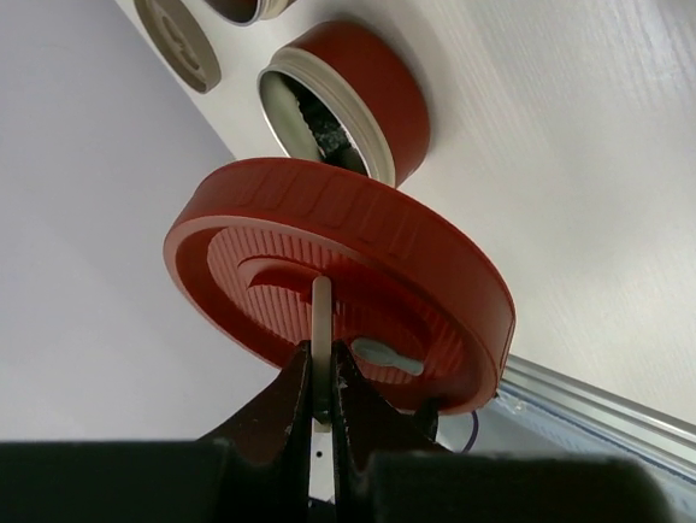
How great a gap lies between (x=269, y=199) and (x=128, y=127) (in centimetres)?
66.7

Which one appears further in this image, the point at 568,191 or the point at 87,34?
the point at 87,34

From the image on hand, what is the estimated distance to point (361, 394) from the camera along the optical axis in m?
0.095

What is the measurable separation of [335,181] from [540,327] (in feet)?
1.000

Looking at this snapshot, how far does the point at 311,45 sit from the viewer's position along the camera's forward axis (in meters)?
0.272

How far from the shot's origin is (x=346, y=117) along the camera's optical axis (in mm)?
261

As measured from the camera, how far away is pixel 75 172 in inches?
25.96

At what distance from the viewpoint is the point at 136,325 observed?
2.365 ft

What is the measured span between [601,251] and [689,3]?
0.134 m

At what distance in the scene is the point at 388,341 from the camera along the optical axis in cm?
14.9

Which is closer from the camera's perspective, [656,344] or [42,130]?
[656,344]

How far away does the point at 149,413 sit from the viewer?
2.444ft

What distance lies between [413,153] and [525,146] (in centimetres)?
6.8

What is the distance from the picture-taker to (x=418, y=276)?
0.105 meters

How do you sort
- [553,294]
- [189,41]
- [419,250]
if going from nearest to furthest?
[419,250] < [553,294] < [189,41]

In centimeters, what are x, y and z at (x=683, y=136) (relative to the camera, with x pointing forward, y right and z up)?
(18.4, 12.8, 4.8)

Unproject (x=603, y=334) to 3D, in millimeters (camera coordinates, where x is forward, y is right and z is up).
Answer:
(311, 168, -48)

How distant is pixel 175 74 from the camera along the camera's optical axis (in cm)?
56.4

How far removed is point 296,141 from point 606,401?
1.021 feet

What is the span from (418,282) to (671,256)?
18.5 centimetres

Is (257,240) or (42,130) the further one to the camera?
(42,130)

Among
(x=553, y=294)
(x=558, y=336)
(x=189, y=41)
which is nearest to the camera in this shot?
(x=553, y=294)

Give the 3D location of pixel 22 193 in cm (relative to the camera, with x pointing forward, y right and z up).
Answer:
(63.4, -44.8, 9.4)
